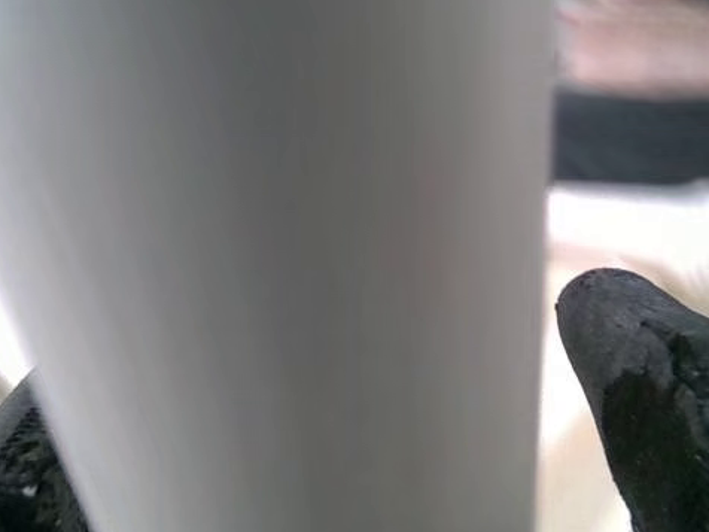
The spot at (645,458) sits 74 mm from the camera.
Depth-wise, of the spot at (589,312) and the spot at (673,462), the nearer is the spot at (673,462).
Depth comparison of the spot at (620,282) and the spot at (423,282): the farther is the spot at (620,282).
A straight line from the spot at (708,486) to the spot at (423,282) would be 36 mm long.
From the look of it, the spot at (49,169) is 57 mm from the camera.
